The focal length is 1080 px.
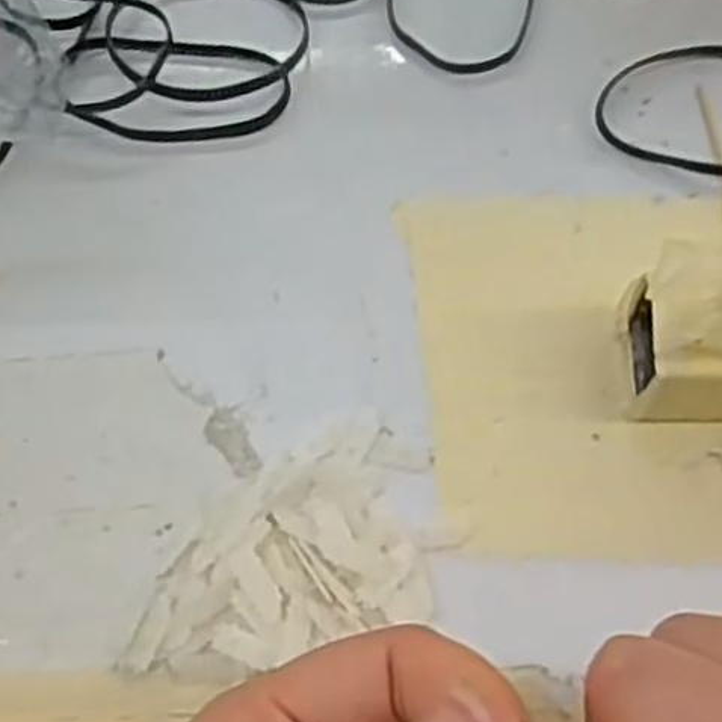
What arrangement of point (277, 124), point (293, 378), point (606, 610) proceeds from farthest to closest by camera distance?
1. point (277, 124)
2. point (293, 378)
3. point (606, 610)

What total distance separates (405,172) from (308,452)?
0.311ft

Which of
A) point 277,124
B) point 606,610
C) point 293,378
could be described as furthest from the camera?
point 277,124

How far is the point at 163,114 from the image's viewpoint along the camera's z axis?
33.1 centimetres

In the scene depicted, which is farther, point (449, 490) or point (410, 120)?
point (410, 120)

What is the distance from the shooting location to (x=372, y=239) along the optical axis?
32.2cm

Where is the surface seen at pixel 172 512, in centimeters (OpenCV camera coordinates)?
(-5.1, 4.1, 28.9)

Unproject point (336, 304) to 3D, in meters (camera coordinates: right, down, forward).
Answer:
(-0.007, -0.016, 0.314)

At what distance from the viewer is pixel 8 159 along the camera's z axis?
330mm

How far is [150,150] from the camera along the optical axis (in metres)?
0.331

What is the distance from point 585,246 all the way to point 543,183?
0.082ft

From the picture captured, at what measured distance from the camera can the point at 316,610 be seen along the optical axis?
0.271m

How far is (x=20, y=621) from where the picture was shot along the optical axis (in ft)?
0.913

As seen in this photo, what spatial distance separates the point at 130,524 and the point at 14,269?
88 mm

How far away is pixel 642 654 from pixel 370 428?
120 millimetres

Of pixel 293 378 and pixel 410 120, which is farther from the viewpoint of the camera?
pixel 410 120

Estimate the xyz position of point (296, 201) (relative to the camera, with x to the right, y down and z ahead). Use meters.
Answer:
(-0.020, -0.048, 0.327)

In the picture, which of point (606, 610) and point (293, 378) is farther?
point (293, 378)

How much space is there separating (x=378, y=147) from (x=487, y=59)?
0.047 m

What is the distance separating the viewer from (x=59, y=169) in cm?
32.9

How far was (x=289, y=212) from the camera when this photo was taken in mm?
325

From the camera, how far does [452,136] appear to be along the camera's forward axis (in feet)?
1.103
